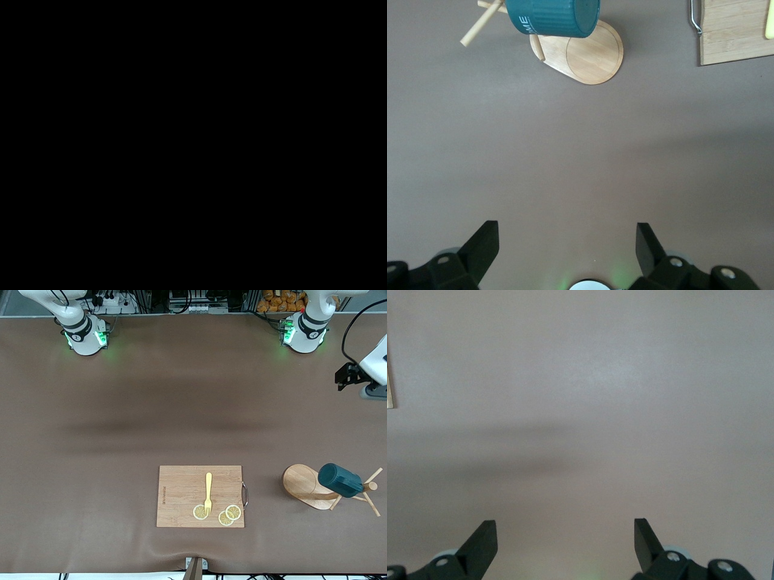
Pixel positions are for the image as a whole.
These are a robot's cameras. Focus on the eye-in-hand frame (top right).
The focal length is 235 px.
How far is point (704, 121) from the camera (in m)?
0.547
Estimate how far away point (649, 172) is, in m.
0.589
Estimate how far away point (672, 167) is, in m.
0.580
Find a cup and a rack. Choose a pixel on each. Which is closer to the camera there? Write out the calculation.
Cup: at (553, 18), depth: about 28.0 cm
Rack: at (592, 56), depth: about 52.5 cm
Compare the depths: 28.0 < 52.5
Answer: cup
